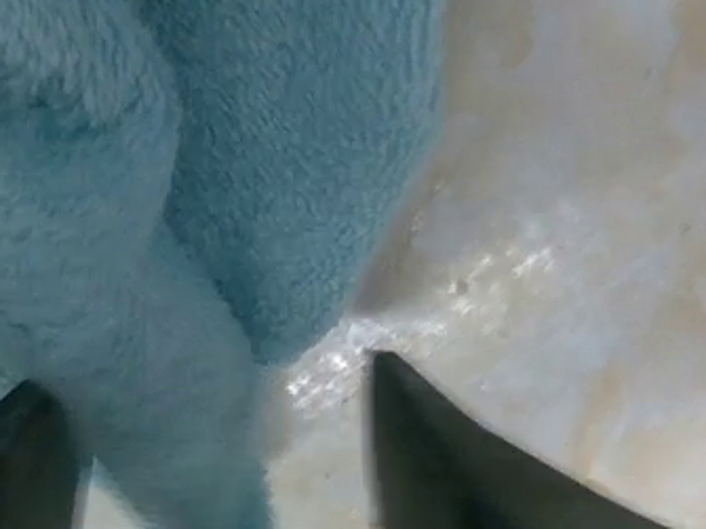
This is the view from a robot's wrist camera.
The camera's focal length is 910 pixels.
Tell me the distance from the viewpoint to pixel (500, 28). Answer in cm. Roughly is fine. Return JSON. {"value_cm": 15}
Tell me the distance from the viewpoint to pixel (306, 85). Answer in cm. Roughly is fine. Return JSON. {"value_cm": 12}
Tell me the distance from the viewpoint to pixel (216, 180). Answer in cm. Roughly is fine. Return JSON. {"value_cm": 13}
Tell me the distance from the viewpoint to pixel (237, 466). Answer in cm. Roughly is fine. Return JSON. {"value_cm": 15}
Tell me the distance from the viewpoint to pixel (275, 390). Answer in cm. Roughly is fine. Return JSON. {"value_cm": 17}
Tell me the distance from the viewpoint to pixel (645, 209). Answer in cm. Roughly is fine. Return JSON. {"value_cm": 16}
